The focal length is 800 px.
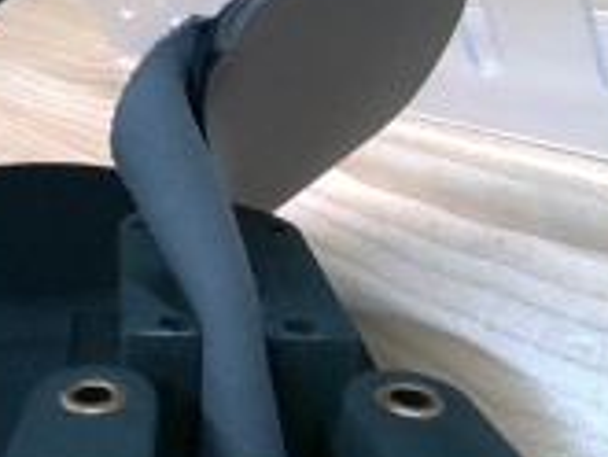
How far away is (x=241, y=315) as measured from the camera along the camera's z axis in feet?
0.277

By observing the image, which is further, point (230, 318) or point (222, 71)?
point (222, 71)

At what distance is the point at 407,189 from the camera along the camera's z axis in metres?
0.268

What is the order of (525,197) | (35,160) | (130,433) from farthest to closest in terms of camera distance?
(35,160), (525,197), (130,433)

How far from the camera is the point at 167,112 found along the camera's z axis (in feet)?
0.309

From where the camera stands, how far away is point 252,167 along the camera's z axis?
16.3cm

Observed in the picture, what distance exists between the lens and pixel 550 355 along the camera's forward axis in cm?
21.1

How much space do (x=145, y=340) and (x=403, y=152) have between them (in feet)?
0.681

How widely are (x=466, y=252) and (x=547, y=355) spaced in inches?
1.63

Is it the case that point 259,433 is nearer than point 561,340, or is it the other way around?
point 259,433

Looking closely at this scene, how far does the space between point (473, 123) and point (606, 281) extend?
0.076 metres

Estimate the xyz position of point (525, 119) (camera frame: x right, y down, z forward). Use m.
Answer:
(0.064, -0.033, 0.260)

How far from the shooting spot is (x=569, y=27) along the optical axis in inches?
8.72

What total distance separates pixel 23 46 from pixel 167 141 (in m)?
0.421

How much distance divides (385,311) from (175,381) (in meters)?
0.157

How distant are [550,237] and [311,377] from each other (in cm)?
16.4

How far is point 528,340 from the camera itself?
0.215 m

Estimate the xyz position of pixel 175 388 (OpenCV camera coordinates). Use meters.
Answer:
(-0.014, 0.017, 0.083)

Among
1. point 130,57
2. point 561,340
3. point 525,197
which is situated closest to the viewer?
point 561,340

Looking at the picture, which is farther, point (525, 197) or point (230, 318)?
point (525, 197)

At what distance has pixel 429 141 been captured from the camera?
0.921ft

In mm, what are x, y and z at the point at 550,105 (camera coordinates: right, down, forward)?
(68, -35, 248)

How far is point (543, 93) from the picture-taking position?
24.5 cm
